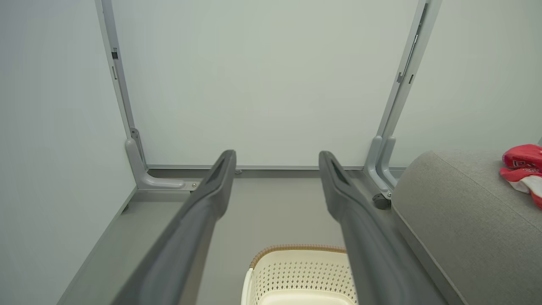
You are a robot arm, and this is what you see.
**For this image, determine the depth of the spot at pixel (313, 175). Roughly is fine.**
The camera is 98 cm from the spot at pixel (313, 175).

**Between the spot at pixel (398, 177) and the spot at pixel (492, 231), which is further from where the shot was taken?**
My answer is the spot at pixel (398, 177).

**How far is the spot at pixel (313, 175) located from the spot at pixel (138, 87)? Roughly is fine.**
About 78 cm, straight-line.

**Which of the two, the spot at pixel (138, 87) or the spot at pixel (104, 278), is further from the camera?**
The spot at pixel (138, 87) is deeper.

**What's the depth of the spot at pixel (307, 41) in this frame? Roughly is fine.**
Depth: 67 cm.

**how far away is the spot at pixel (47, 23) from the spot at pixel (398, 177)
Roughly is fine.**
Roughly 120 cm in a straight line.

